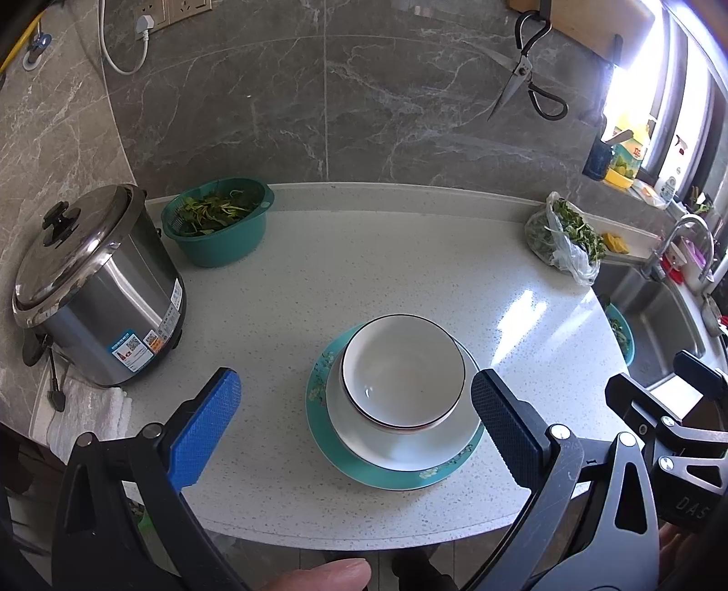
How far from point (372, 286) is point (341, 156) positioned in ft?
0.833

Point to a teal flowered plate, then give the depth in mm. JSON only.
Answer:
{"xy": [319, 400], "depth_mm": 276}

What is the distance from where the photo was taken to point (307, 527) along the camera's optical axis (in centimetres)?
21.7

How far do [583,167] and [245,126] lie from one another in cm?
73.1

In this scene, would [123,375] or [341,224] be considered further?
[341,224]

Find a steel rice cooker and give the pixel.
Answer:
(91,291)

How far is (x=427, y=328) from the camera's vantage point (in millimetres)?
268

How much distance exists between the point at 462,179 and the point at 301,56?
1.266 ft

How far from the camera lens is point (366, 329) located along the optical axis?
26.2 centimetres

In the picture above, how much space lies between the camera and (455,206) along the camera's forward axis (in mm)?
546

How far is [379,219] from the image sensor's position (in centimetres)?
54.2

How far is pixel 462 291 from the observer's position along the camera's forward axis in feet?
1.409

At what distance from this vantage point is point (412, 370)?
0.851ft

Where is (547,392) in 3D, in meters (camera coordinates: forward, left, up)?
(0.316, -0.273, -0.142)

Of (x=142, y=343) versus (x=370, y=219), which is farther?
(x=370, y=219)

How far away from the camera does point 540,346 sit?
364mm

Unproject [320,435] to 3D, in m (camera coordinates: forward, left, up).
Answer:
(0.250, 0.036, -0.141)

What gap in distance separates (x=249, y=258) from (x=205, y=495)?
377 millimetres

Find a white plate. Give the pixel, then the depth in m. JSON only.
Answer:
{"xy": [401, 448], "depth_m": 0.212}

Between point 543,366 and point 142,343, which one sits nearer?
point 142,343
